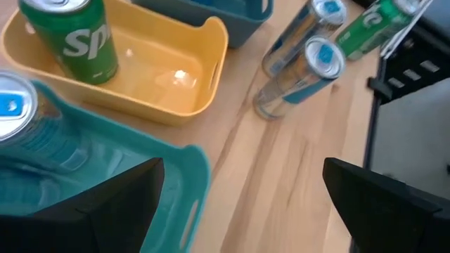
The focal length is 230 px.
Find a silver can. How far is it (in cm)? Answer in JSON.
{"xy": [318, 67], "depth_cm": 24.2}
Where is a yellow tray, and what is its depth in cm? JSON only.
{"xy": [162, 88], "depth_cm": 32.4}
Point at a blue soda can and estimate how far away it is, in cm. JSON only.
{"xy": [43, 140], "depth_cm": 16.9}
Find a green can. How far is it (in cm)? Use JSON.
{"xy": [67, 21], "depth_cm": 19.4}
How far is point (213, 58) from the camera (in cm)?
31.4
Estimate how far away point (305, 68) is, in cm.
24.6
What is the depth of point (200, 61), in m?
0.346
